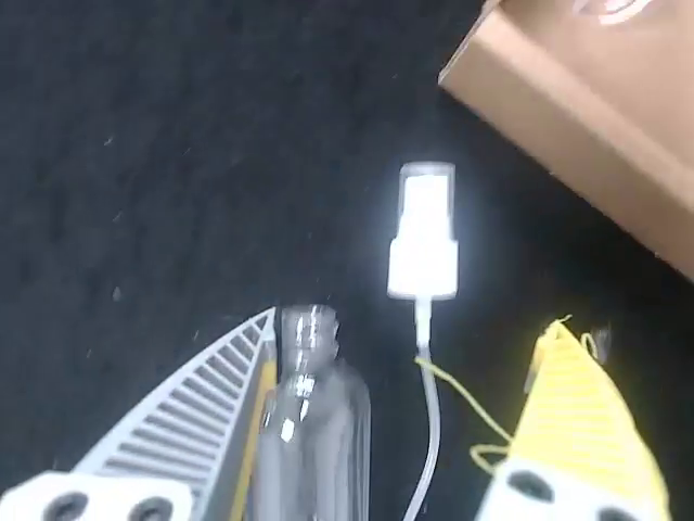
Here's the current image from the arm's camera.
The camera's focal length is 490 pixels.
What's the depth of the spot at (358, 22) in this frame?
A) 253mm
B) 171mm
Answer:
B
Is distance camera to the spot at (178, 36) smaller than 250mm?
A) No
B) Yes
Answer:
B
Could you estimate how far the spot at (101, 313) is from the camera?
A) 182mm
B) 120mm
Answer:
A
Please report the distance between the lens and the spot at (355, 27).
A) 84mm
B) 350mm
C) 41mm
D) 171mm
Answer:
D
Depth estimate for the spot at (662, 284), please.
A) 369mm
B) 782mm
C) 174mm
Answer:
C
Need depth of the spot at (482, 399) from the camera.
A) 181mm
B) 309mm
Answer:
A
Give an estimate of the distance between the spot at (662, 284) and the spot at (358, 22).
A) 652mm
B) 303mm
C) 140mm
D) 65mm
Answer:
C
